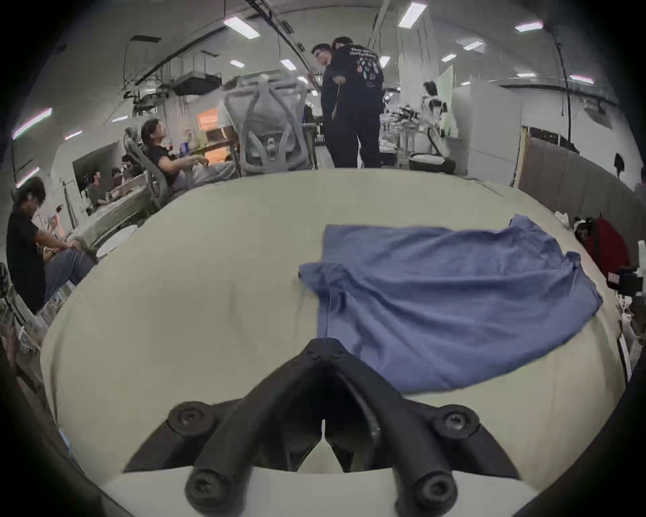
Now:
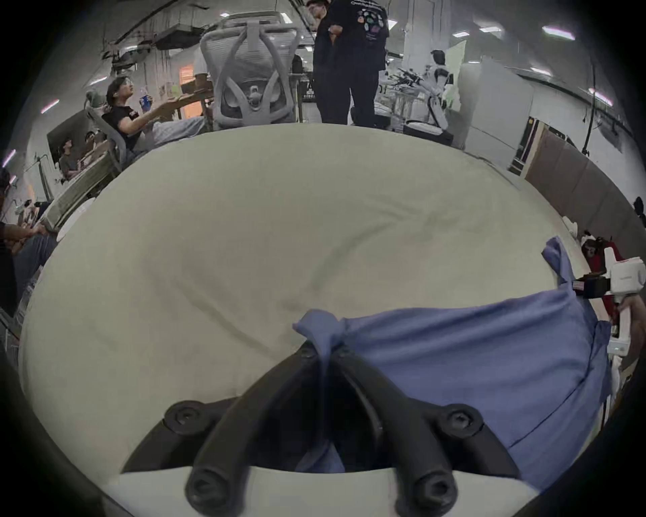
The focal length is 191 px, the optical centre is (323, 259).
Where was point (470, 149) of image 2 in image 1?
[471, 172]
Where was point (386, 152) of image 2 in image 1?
[390, 187]
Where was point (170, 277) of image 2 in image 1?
[258, 263]
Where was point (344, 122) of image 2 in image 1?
[355, 164]
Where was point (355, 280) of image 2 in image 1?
[373, 257]
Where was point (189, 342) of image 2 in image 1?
[280, 290]
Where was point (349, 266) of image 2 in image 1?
[369, 251]
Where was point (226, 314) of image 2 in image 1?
[303, 275]
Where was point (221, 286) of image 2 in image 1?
[297, 263]
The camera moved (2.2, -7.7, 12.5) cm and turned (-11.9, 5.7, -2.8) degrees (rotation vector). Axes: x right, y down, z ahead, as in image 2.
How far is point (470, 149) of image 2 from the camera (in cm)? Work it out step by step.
Same point in image 1: (471, 172)
Lens distortion: too large to triangulate
Depth by eye ~ 197.3 cm
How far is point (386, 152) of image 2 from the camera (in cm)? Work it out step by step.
Same point in image 1: (390, 187)
Lens distortion: too large to triangulate
Depth by eye ~ 39.9 cm
